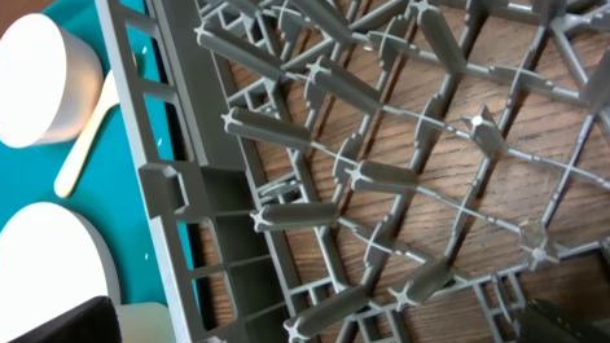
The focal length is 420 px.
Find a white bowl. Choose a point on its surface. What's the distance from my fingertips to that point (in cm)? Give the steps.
Where the fingertips would meet: pixel (316, 320), depth ≈ 9.5 cm
White bowl: pixel (43, 86), depth ≈ 35.9 cm
Forward = object depth − fingertip depth = 35.9 − 9.5 = 26.4 cm
Right of the fingertips ≈ -23.6 cm
Down from the fingertips ≈ -10.4 cm
Straight-line distance = √(forward² + right² + down²) = √(26.4² + (-23.6)² + (-10.4)²) = 36.9 cm
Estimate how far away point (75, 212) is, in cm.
37.7
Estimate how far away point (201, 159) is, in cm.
25.9
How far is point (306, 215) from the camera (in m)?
0.226
